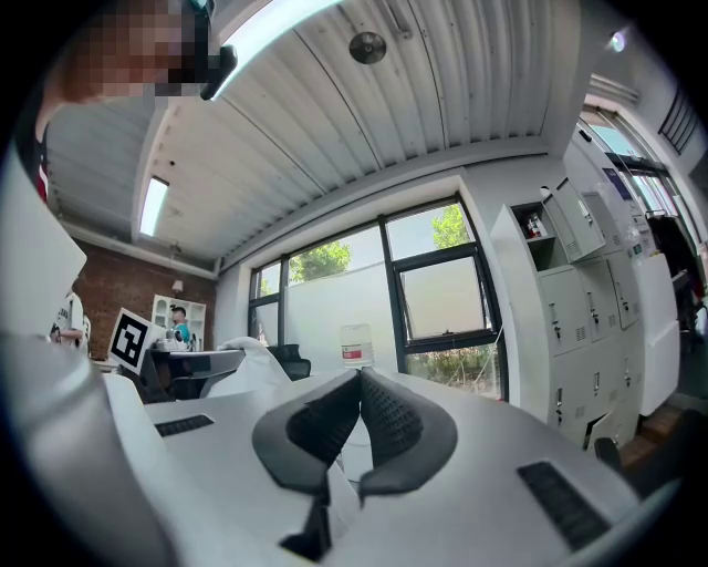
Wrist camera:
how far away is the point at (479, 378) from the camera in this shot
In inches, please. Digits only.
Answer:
51.4
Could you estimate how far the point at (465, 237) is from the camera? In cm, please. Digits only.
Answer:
160.8
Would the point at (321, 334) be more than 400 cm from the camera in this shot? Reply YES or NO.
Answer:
NO.
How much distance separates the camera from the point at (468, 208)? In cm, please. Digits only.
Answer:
151.0
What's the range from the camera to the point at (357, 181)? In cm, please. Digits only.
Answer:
184.7
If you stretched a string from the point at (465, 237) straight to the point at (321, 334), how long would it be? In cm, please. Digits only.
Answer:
211.0
